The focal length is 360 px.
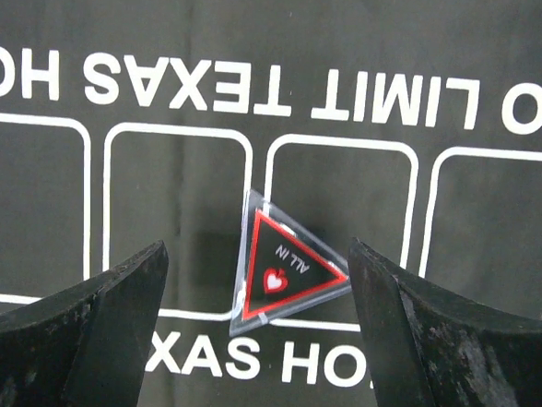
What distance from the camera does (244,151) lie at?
17.3cm

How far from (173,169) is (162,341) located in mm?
88

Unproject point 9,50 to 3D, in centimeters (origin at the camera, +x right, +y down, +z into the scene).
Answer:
(-12.4, -7.2, 16.9)

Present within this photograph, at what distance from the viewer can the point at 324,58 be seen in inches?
6.56

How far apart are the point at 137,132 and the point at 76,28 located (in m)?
0.055

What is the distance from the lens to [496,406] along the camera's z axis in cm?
5.8

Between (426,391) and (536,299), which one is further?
(536,299)

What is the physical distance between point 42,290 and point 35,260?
0.016 meters

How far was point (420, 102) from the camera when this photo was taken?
168mm

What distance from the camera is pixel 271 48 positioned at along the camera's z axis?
16.7 cm

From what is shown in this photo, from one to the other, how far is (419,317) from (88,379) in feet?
0.257

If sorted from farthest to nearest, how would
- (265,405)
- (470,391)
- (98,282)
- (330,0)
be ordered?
(265,405) → (330,0) → (98,282) → (470,391)

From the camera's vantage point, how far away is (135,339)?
113mm

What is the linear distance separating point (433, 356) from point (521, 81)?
15.2 centimetres

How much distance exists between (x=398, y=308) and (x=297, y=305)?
0.311 feet

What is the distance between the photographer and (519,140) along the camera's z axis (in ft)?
0.554

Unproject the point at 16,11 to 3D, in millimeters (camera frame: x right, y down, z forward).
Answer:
(-119, -89, 167)

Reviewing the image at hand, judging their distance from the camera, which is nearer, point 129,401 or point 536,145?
point 129,401

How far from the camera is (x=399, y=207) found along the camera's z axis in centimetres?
17.4

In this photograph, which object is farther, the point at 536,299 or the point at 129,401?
the point at 536,299

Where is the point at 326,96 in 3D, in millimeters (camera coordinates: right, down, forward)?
(26, -50, 169)

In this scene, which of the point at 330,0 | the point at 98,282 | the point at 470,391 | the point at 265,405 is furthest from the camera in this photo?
the point at 265,405

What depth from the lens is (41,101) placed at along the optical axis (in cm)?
17.2
